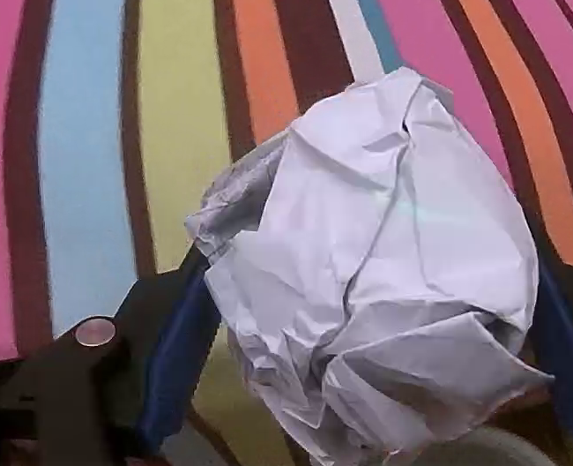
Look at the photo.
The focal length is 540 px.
Give a pixel on the crumpled white paper ball, and its distance along the optical axis in m. (Use 'None' if it's out of view.)
(379, 274), 0.077 m

If I'm looking through this camera, how far away is the point at (29, 158)?
0.178 m

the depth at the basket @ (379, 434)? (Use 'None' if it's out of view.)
None

